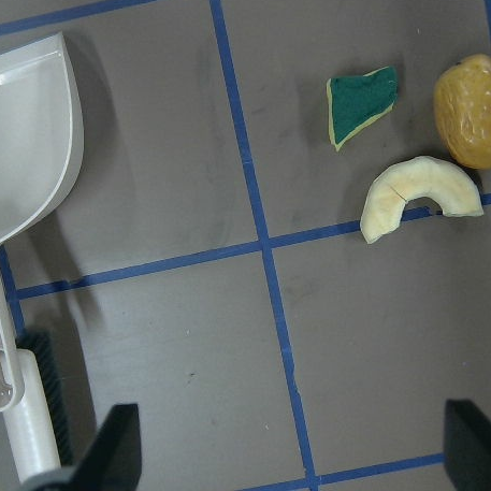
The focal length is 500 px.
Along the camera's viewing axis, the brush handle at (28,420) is 421 mm out.
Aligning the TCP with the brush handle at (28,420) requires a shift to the left.
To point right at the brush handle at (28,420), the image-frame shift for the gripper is down.
